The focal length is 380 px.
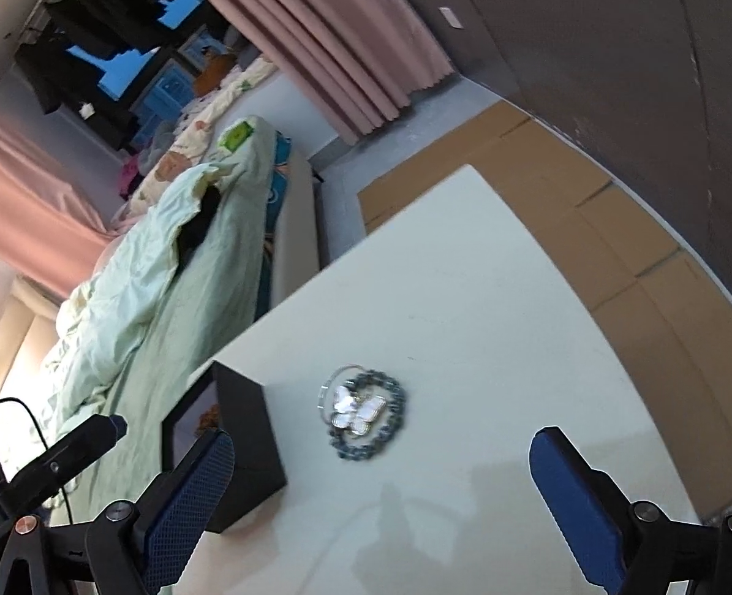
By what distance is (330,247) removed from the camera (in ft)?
4.432

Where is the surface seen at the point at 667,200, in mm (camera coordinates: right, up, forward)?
(574, 202, 537)

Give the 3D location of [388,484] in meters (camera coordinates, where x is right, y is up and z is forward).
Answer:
(0.013, -0.114, 0.211)

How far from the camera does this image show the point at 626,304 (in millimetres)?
569

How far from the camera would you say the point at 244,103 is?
1531 mm

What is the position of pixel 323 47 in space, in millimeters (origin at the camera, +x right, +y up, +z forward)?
(-183, 1030, 1299)

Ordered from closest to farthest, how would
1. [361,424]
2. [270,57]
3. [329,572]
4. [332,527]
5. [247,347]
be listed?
[329,572]
[332,527]
[361,424]
[247,347]
[270,57]

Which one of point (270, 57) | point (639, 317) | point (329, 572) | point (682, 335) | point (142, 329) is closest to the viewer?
point (329, 572)

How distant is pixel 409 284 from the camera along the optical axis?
0.975ft

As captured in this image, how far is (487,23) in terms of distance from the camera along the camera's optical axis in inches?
31.82

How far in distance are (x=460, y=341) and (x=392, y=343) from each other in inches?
2.24

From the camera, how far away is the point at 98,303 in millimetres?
1153

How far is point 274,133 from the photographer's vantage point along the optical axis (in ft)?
4.797

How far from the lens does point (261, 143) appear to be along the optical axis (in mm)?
1275

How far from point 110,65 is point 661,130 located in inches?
119.53

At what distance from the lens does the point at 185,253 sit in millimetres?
841

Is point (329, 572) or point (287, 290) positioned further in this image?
point (287, 290)

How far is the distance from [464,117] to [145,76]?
2.272m

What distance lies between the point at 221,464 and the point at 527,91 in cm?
118.9

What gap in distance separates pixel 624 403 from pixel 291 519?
0.764 feet

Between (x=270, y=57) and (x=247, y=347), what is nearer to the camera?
(x=247, y=347)

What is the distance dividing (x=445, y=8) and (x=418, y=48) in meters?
0.399

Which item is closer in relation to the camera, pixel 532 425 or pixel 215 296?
pixel 532 425
